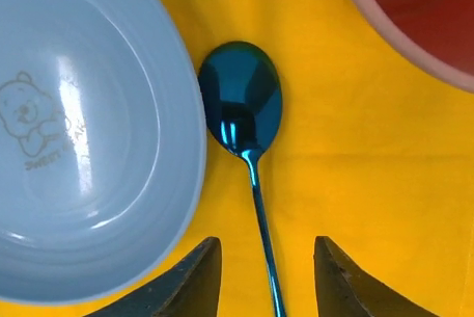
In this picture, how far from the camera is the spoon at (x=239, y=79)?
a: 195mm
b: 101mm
a
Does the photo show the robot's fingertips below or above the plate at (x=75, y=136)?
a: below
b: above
a
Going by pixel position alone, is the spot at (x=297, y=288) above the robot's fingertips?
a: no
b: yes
a
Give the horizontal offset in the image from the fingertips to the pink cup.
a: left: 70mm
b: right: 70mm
b
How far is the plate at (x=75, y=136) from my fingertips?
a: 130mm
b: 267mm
a
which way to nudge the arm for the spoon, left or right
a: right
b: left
b
